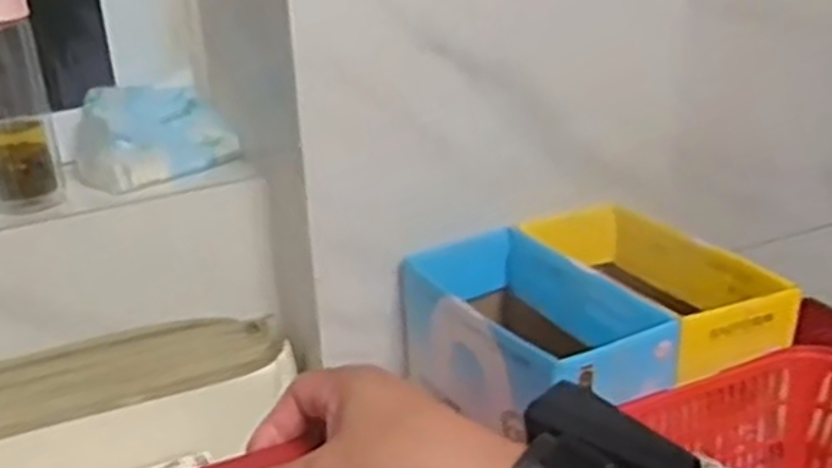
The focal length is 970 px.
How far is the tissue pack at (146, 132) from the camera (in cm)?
87.9
